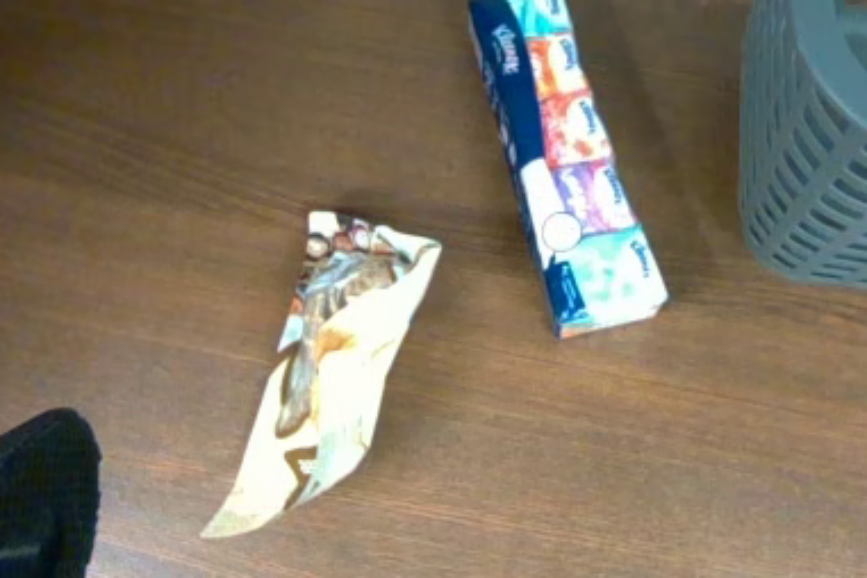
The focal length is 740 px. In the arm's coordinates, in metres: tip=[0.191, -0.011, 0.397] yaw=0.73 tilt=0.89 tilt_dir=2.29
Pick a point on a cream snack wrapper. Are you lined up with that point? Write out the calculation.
Cream snack wrapper: pixel (369, 265)
Where the gripper would land if lowered straight down: (522, 515)
Error right in the image ≈ -0.102 m
Error up in the image ≈ 0.147 m
Image right, in the arm's axes = (cos(yaw), sin(yaw)) = (cos(0.73), sin(0.73)) = (0.745, 0.667)
Image up, in the arm's axes = (-sin(yaw), cos(yaw)) = (-0.667, 0.745)
Move = error right × image right + error up × image up = -0.102 × (0.745, 0.667) + 0.147 × (-0.667, 0.745) = (-0.174, 0.041) m
Goal = tip + move = (0.191, -0.011) + (-0.174, 0.041) = (0.017, 0.030) m
Length of the move = √((-0.174)² + 0.041²) = 0.179 m
Lined up (within 0.02 m)? 0.179 ≥ 0.02, so no
